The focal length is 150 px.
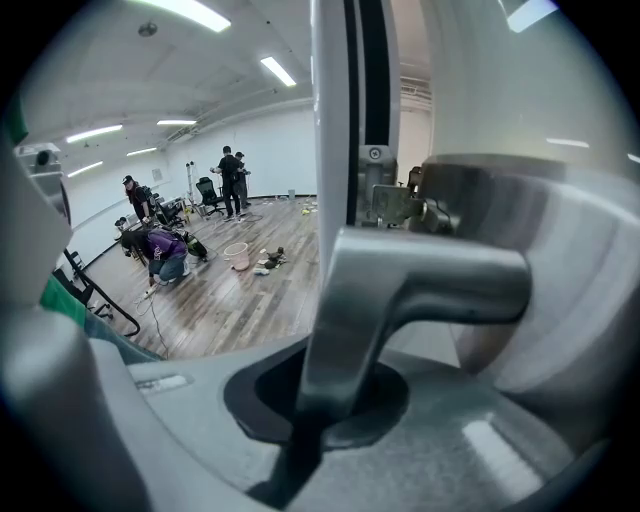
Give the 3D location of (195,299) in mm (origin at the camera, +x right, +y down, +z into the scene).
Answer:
(-1280, 431, 1232)

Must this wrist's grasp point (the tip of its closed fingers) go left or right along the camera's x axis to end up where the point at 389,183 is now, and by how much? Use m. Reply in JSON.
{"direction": "right", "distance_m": 0.067}

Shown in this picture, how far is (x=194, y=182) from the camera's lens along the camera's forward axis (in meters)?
4.091

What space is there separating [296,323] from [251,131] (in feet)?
17.776

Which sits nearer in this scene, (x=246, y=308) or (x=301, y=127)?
(x=246, y=308)

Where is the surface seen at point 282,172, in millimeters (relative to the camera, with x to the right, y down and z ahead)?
(-1223, -2567, 4181)

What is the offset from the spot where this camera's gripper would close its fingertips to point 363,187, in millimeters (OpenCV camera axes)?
(44, -117, 23)

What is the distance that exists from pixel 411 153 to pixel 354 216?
434.2 centimetres

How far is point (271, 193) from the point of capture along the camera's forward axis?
4.483 metres

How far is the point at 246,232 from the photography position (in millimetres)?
2494

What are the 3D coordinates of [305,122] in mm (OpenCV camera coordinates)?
(-494, -3861, 3497)

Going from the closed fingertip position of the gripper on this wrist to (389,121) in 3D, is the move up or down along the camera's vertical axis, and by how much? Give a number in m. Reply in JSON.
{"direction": "up", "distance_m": 0.158}

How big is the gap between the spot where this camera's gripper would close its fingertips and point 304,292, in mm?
1246

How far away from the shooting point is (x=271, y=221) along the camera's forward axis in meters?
2.878

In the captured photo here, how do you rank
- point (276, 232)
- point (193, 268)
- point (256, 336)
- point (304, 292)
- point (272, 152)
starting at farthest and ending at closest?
point (272, 152)
point (276, 232)
point (193, 268)
point (304, 292)
point (256, 336)

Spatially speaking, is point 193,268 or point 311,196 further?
point 311,196

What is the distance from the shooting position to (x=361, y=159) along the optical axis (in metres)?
0.107

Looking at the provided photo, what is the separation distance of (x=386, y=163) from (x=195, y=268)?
2.346m

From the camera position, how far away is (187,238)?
1723 millimetres

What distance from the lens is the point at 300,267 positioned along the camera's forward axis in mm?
1612

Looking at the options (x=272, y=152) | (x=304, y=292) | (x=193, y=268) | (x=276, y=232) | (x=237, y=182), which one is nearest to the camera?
(x=304, y=292)

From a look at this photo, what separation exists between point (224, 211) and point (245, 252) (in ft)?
10.060

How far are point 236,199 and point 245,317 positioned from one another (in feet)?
10.668

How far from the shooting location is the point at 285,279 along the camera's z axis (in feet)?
4.798

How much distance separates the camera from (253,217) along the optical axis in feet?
10.357

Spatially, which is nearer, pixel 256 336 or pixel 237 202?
pixel 256 336

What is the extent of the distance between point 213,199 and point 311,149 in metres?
3.107
